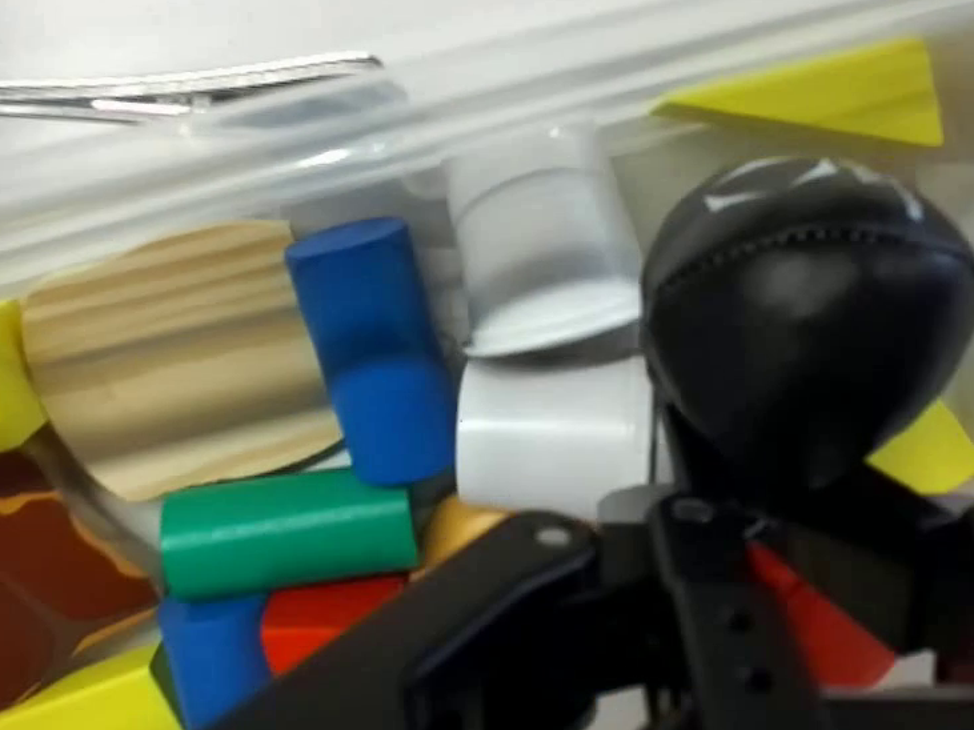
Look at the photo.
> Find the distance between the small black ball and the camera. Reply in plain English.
Depth: 0.128 m.
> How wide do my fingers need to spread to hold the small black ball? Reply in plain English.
I'd estimate 0.046 m.
